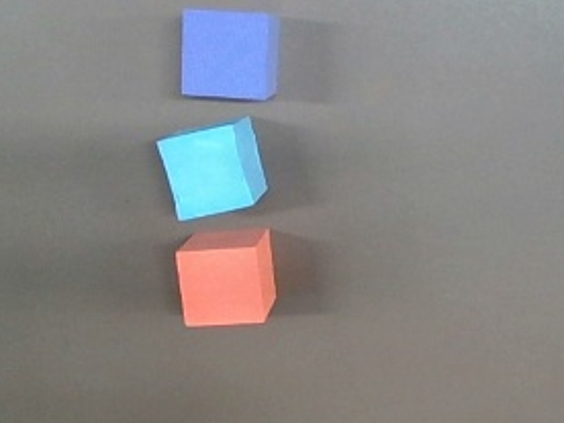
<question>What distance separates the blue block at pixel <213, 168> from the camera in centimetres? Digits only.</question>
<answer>58.3</answer>
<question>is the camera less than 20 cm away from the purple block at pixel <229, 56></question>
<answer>no</answer>
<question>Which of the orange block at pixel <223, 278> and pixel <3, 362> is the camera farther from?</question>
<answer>pixel <3, 362></answer>
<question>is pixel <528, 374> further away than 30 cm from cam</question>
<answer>yes</answer>
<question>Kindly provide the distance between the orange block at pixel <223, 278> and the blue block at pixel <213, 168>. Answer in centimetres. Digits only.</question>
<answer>8.5</answer>
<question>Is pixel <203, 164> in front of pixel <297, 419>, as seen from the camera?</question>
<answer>yes</answer>
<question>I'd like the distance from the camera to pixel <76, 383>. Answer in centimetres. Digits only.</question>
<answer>71.6</answer>
